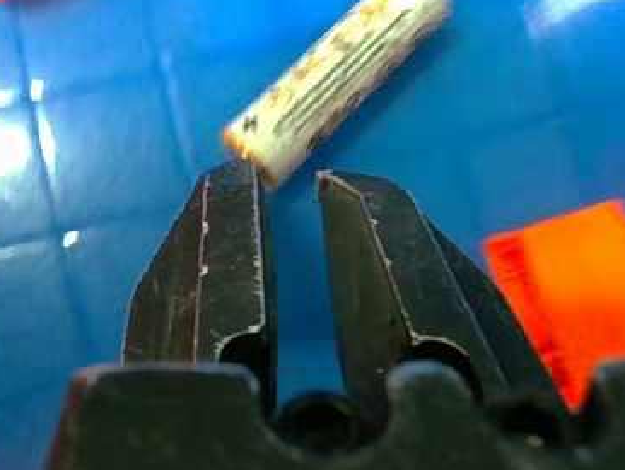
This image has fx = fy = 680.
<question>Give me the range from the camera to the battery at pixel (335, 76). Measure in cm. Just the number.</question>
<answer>11.3</answer>
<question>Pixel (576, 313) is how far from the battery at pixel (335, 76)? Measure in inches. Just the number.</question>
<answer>2.2</answer>
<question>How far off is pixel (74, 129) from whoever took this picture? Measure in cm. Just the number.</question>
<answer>11.7</answer>
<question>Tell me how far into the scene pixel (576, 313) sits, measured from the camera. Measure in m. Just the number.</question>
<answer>0.118</answer>
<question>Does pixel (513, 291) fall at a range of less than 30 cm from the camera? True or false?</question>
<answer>True.</answer>
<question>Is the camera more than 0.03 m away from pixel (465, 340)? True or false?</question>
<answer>True.</answer>
